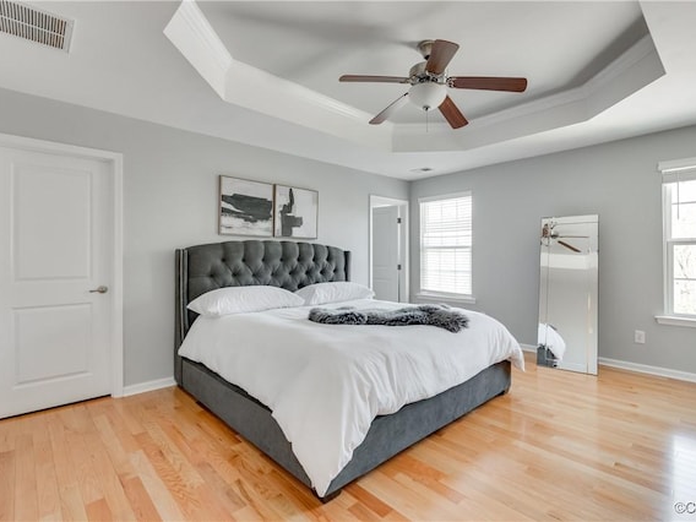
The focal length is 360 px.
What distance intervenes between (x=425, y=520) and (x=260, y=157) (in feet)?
11.5

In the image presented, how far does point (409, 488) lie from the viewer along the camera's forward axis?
1828 mm

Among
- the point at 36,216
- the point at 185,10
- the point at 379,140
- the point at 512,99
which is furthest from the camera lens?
the point at 379,140

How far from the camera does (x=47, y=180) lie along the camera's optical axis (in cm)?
282

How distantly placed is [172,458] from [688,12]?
363cm

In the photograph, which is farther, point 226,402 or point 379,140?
point 379,140

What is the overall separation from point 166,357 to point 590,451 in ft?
10.9

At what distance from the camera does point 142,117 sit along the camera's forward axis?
311cm

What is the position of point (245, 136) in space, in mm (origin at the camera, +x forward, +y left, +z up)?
(3587, 999, 1220)

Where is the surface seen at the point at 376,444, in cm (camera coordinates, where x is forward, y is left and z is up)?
(191, -15, -97)

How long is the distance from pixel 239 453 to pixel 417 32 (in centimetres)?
286

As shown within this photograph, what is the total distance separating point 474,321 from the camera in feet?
9.01

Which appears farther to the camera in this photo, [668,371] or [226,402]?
[668,371]

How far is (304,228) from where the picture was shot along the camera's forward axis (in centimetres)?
429

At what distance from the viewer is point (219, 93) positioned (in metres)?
2.70

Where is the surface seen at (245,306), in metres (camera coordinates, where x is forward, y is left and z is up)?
(3.05, 0.85, -0.38)

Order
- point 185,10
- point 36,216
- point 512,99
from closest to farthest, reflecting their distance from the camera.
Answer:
point 185,10, point 36,216, point 512,99

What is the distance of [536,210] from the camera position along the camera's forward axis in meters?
4.32

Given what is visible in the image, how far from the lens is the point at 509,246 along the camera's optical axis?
15.0 feet

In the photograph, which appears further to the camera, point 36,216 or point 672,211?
point 672,211

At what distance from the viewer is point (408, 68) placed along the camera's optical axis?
2818 mm

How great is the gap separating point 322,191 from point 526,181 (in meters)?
2.51

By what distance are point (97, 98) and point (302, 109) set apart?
155 cm
